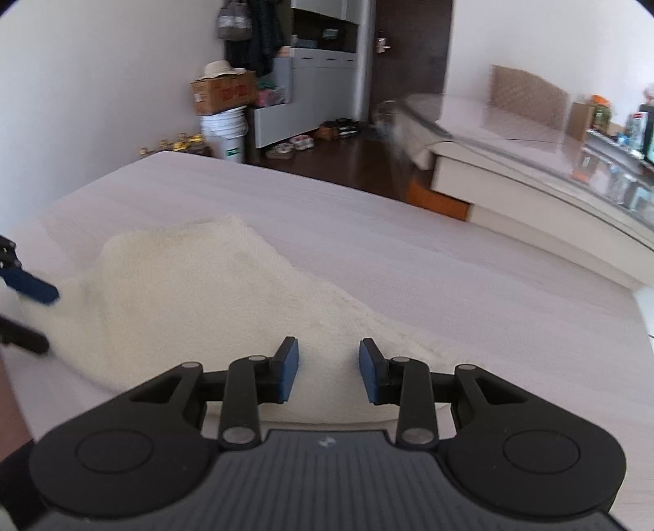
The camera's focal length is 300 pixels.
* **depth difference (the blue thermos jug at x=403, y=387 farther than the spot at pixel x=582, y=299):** Not found.
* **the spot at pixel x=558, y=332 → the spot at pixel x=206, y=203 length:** 1.2 ft.
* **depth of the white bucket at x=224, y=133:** 6.1 ft.
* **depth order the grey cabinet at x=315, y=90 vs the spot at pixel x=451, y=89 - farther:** The grey cabinet at x=315, y=90.
